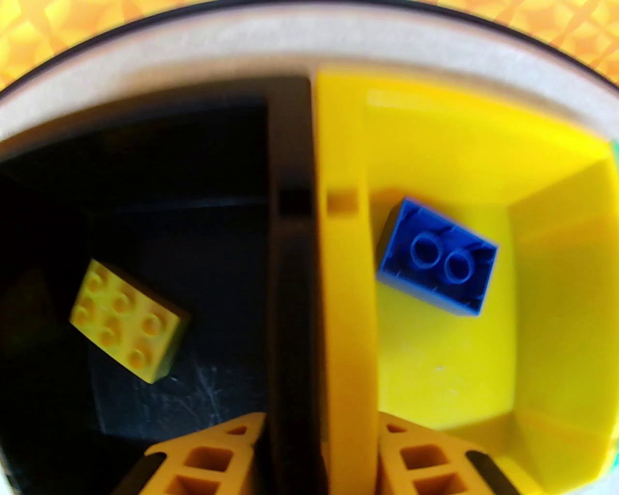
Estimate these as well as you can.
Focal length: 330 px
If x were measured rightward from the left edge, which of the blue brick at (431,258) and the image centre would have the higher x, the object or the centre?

the object

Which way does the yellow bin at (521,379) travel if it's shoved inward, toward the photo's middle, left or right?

left

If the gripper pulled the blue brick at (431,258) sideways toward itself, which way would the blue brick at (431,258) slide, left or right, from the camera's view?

left

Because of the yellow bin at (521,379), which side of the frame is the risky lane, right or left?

right

